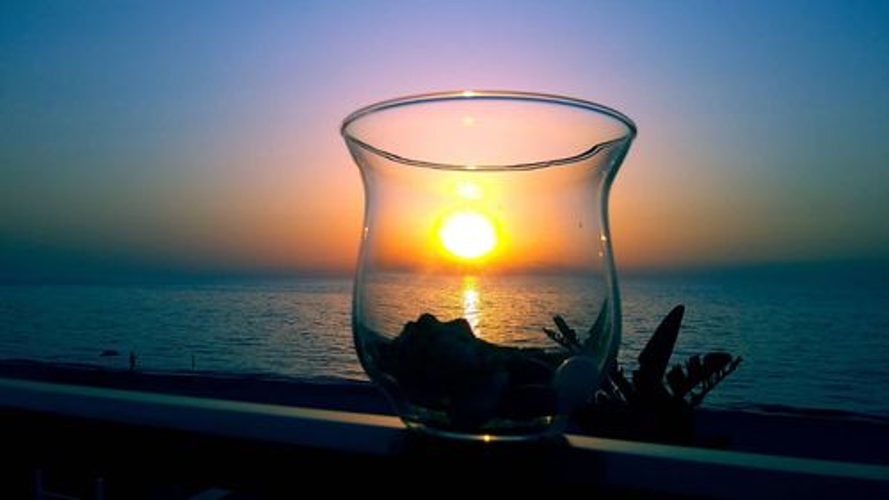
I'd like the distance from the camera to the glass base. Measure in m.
0.352m
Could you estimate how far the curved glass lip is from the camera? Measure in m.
0.374m
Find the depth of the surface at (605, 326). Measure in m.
0.368m
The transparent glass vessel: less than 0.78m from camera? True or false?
true
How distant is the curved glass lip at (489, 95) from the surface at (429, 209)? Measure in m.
0.057m
